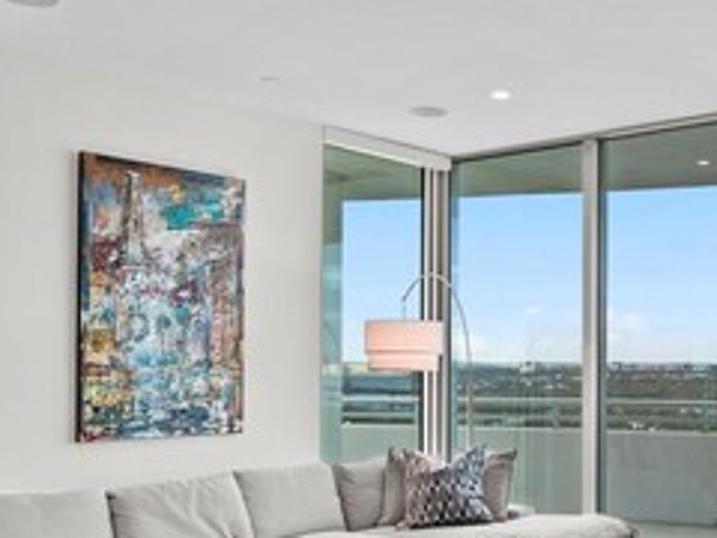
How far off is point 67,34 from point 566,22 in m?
2.12

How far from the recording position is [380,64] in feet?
16.1

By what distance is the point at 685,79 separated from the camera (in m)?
4.93

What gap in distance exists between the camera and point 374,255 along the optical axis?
6.83 meters

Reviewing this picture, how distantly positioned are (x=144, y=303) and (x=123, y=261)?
23cm

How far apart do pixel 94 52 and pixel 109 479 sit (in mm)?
2024

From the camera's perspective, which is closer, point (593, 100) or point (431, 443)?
point (593, 100)

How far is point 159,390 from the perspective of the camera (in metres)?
5.41

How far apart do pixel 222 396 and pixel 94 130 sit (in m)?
1.49

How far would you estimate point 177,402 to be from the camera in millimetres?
5475

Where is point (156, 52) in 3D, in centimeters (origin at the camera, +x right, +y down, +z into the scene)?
(-87, -96, 489)

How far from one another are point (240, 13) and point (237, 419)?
235 centimetres

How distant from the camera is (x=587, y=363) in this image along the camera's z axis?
6384 mm

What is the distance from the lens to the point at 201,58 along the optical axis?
496cm

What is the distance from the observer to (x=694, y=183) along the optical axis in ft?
19.6

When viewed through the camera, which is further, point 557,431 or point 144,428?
point 557,431

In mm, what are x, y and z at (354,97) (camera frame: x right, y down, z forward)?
(0, -907, 5580)

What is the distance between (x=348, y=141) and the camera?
649 centimetres

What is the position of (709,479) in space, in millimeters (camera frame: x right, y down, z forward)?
(2101, 1265, 5806)

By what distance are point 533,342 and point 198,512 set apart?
2788mm

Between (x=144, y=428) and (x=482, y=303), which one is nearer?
(x=144, y=428)
